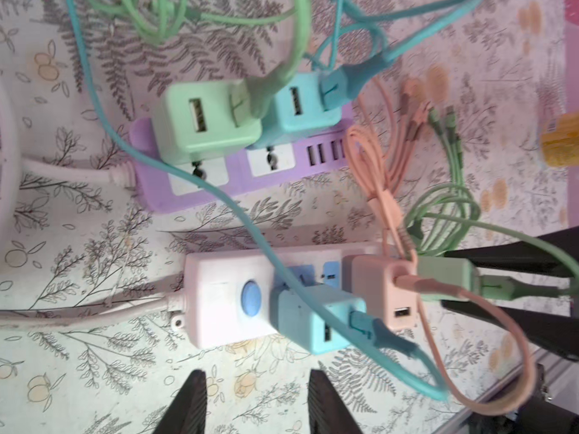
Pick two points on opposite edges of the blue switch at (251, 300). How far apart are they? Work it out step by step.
Real span ≈ 2.1 cm
Edge pixels: (251, 280), (251, 316)
Span in pixels = 316 − 280 = 36 px
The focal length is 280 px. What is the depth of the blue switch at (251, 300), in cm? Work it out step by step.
Distance = focal length × real span / span in pixels = 280 × 2.1 / 36 = 16.3 cm
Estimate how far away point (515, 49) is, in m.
0.40
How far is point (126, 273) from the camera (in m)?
0.17
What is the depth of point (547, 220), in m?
0.47
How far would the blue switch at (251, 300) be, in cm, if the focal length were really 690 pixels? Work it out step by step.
Distance = focal length × real span / span in pixels = 690 × 2.1 / 36 = 40.2 cm
